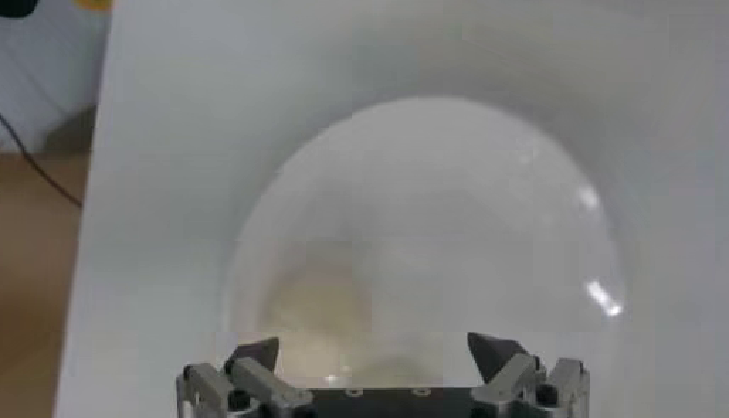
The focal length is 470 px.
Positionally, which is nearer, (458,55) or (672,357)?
(458,55)

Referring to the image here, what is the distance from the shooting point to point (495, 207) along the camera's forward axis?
37.0 cm

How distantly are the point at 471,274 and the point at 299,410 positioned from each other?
25.0 cm

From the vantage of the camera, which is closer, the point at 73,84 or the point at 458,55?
the point at 458,55

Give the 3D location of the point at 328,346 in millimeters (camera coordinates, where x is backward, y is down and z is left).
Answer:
(-344, 103, 27)

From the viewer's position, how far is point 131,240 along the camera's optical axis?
31.8 cm

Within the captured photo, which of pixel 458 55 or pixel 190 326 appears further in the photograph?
pixel 458 55

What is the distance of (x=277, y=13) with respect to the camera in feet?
1.12

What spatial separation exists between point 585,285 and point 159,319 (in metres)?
0.33

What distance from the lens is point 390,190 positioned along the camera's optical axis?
353mm

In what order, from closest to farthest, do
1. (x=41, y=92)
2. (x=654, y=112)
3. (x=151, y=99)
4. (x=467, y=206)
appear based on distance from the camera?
1. (x=151, y=99)
2. (x=467, y=206)
3. (x=654, y=112)
4. (x=41, y=92)

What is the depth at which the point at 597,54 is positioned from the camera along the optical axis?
15.72 inches

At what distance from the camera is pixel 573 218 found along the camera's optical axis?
37.6 cm

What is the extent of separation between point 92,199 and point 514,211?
30.9 cm

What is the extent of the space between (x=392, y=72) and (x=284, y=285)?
17.8cm

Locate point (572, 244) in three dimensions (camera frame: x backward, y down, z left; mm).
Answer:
(-377, 29, -167)

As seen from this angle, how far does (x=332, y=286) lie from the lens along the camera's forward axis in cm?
34.6

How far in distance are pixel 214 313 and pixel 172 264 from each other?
1.81 inches

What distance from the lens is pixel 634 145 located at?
1.336ft

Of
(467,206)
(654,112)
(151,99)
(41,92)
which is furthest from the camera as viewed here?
(41,92)

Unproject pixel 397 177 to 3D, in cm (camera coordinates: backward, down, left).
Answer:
(-35.2, -2.3, -2.5)

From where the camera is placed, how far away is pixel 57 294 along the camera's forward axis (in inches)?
34.70

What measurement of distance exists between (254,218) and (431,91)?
0.17m
